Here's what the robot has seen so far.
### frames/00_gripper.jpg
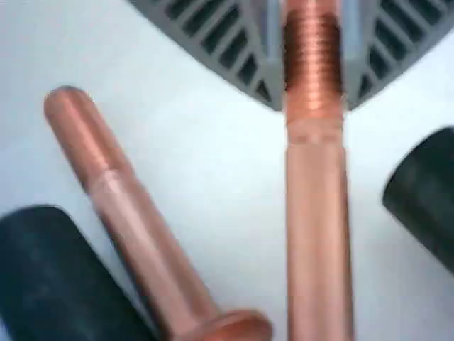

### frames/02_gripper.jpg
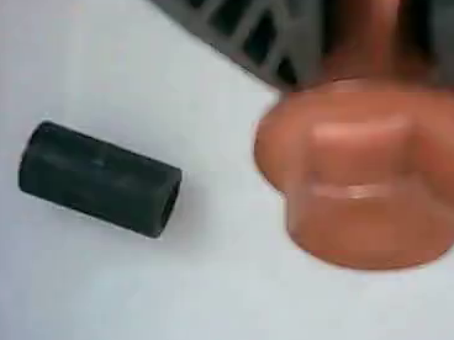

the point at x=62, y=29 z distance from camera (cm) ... 28.2
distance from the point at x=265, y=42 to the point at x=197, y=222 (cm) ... 21.5
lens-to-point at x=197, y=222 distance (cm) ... 28.5
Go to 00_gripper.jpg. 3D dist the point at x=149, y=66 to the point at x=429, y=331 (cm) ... 21.2
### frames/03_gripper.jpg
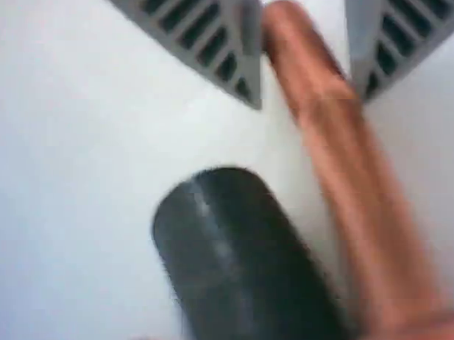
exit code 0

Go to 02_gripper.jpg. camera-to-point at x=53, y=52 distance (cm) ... 28.2
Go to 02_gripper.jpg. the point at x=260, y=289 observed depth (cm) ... 28.6
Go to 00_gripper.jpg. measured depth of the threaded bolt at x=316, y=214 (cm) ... 7.9
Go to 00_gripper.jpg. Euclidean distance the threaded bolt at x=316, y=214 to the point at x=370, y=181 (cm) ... 7.9
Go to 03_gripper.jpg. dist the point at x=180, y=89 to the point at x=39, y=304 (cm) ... 9.6
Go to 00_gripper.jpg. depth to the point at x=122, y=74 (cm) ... 12.6
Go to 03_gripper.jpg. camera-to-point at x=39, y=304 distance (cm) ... 12.5
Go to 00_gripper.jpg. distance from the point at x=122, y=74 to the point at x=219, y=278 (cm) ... 11.2
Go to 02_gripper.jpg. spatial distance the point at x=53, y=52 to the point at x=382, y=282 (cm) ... 20.4
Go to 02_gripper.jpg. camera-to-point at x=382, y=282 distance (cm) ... 29.1
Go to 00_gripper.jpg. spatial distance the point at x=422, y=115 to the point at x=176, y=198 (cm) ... 11.0
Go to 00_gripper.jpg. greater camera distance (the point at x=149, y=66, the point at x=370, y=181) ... point at x=370, y=181
